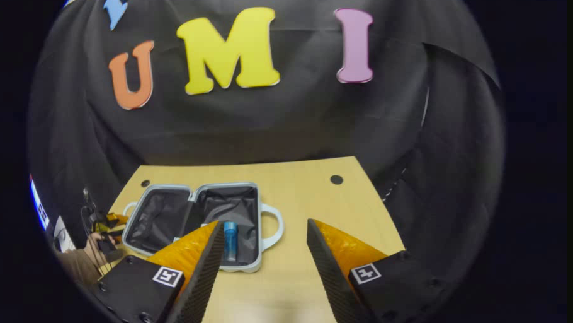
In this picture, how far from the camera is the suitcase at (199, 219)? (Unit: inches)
It's about 20.3 in away.
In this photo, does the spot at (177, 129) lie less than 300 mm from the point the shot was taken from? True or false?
false
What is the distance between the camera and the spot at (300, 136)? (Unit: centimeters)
Looks like 71.3 cm.
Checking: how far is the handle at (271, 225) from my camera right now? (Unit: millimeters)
The depth is 540 mm.
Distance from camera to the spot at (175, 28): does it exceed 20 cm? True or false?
true
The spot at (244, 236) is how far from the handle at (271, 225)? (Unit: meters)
Somewhere around 0.092 m.
